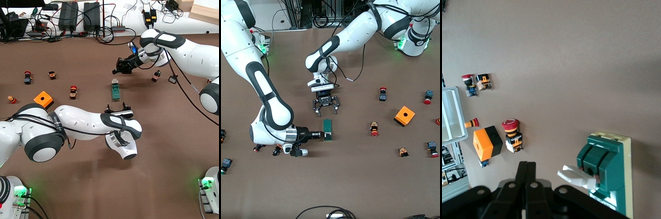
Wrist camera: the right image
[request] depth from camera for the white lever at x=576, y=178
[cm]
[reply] 17.8 cm.
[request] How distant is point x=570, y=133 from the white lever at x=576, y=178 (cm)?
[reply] 10.8 cm.
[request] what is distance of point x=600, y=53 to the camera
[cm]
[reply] 20.7 cm.
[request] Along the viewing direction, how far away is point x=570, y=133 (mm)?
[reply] 282 mm.
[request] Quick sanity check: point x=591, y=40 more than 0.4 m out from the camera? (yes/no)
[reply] No.
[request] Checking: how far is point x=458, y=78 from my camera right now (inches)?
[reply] 31.2 in.
